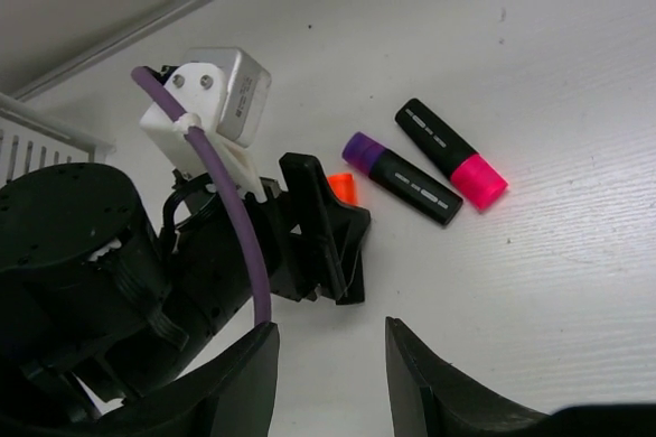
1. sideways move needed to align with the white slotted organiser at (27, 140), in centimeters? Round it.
left 31
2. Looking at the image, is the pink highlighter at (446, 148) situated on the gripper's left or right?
right
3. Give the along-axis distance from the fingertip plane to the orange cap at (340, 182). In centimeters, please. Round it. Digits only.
20
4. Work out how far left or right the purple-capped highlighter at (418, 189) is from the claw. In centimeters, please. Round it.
right 6
